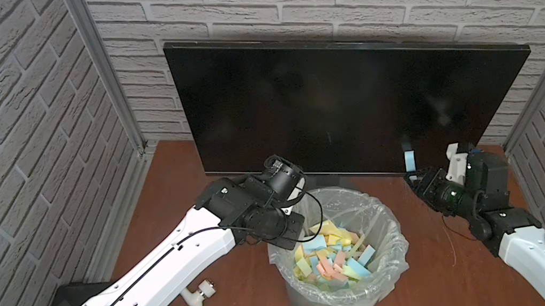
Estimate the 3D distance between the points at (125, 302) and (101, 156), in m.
0.74
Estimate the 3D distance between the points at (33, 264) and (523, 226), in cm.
90.8
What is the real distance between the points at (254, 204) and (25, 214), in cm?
54.4
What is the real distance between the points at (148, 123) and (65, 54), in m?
0.35
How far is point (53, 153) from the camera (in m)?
0.84
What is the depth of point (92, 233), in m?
1.01
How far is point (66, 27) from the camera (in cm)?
88.9
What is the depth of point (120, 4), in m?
0.92
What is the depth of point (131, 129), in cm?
117.8
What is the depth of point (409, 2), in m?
0.91
